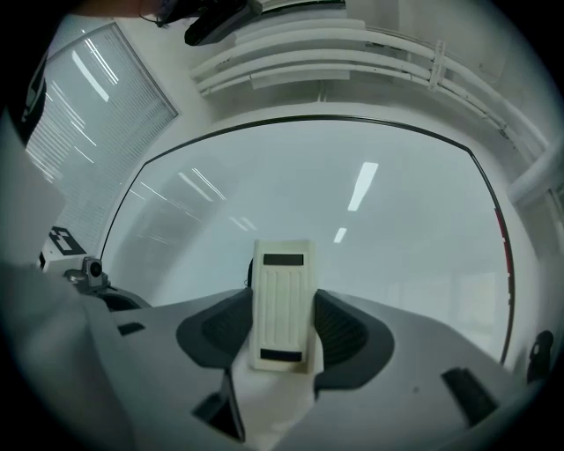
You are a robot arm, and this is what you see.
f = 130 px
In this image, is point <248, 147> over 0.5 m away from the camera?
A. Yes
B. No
B.
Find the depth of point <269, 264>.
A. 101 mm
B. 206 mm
A.
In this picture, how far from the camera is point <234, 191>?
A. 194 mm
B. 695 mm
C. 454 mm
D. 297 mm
A.
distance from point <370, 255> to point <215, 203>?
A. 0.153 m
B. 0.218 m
B.
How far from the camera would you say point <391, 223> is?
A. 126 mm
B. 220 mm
A.
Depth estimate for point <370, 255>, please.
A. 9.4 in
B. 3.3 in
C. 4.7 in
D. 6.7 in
C.
